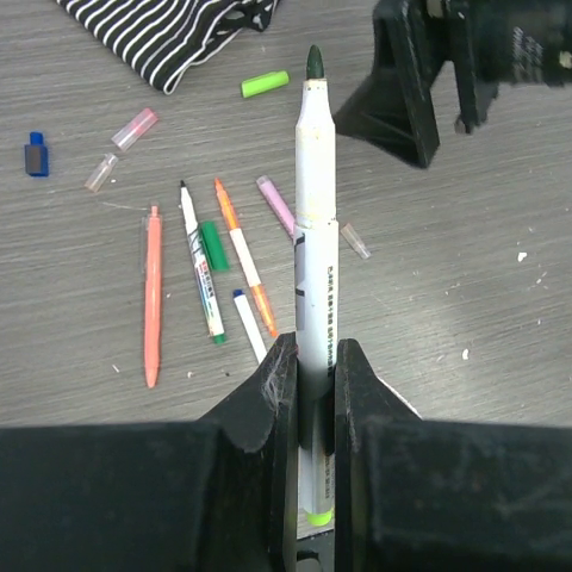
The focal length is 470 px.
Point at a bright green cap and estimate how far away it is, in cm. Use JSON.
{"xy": [273, 80], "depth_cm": 39.0}
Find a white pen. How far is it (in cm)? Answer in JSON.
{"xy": [315, 237], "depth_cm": 10.0}
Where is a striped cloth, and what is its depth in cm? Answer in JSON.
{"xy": [162, 36], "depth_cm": 36.8}
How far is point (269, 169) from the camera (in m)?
0.394
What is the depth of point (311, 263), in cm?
10.2
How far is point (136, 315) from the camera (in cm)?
36.9
